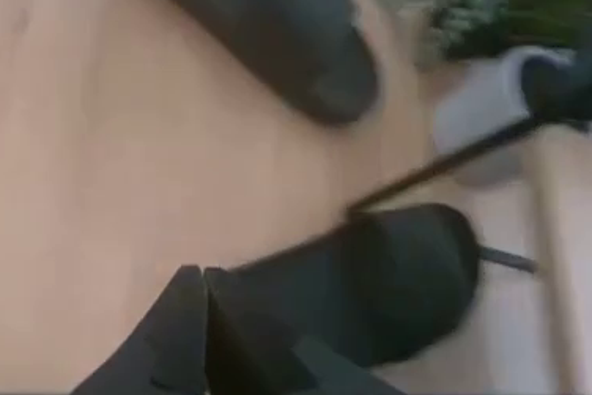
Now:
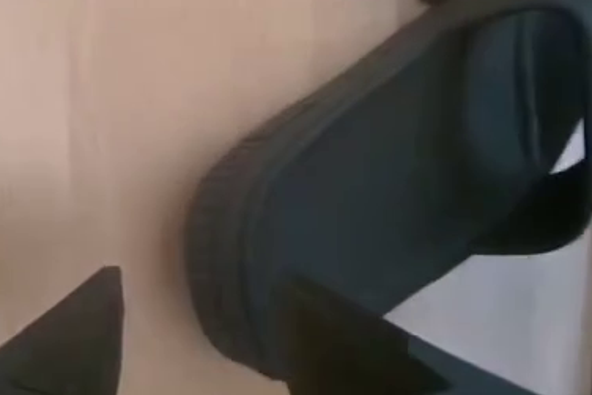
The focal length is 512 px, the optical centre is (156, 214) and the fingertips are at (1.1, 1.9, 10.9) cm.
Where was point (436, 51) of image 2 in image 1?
[340, 236]
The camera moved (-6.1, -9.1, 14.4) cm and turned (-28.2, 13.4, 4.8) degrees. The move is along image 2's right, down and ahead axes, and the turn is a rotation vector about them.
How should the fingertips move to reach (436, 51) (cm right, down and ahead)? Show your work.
Match in image 1: (340, 236)
Lens distortion: small
Without the rotation = (340, 236) rotated by (28.2, -13.4, -4.8) degrees = (214, -39)
Shift in x = 214 - 436 = -222 px
Pixels from centre = 214 - 156 = 58 px
Depth = (focal length · move right - pixels from centre · move ahead) / shift = (512 · (-6.1) - 58 · 14.4) / (-222) = (-3123.2 - 835.2) / (-222) = -3958.4 / (-222) = 17.8 cm
Right of the camera ≈ 9.9 cm
Down from the camera ≈ -5.7 cm
From the fingertips = (right, down, depth) - fingertips = (9.9, -5.7, 17.8) - (1.1, 1.9, 10.9) = (8.8, -7.6, 6.9) cm
Is that point where the fingertips would close? no
